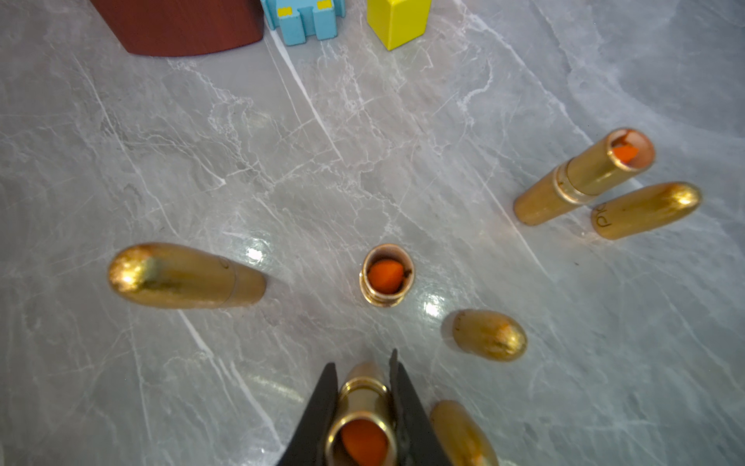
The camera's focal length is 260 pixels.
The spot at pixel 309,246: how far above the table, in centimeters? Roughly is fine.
About 0 cm.
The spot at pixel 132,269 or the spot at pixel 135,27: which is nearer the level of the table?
The spot at pixel 135,27.
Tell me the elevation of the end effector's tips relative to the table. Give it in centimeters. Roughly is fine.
About 3 cm.
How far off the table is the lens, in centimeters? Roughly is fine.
About 14 cm.
